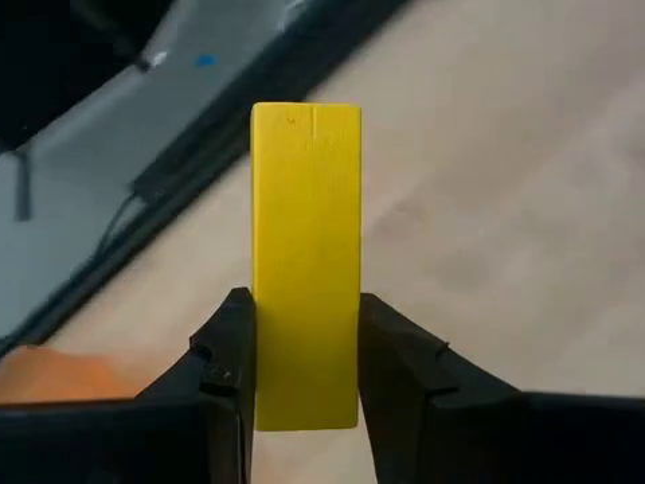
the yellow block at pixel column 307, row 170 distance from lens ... 0.093 metres
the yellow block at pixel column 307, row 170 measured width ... 0.023 metres
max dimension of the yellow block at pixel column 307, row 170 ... 0.070 metres
